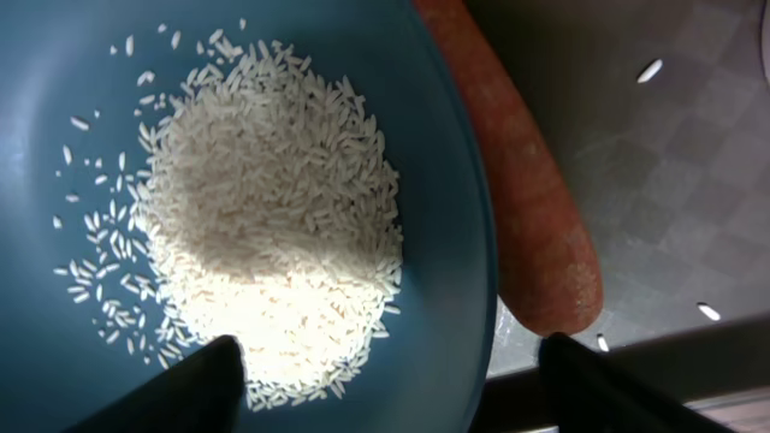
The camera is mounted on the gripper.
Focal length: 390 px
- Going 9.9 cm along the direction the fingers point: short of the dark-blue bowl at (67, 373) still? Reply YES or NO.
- NO
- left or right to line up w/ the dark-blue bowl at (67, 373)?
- Left, I think.
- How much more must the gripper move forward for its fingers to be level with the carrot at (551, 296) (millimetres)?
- 12 mm more.
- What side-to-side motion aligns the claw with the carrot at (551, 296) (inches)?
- Something like 1.7 in right.
